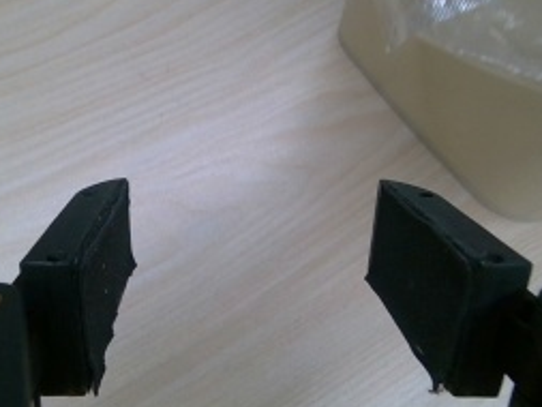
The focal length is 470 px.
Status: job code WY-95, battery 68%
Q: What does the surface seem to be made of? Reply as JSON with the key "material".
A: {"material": "wood or wood-look laminate"}
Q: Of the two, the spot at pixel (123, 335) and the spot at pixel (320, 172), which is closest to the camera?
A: the spot at pixel (123, 335)
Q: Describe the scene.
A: Two black gripper fingers reach in from the left and right over a pale surface with a wood grain. A beige object with rounded corners and some shiny clear material on it is partly visible at the top right. Nothing is held between the fingers.
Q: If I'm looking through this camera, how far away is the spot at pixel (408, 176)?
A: 21.6 cm
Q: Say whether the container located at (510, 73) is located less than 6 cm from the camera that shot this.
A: no
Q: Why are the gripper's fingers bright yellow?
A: The gripper's fingers are black, not yellow.
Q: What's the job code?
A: WY-95
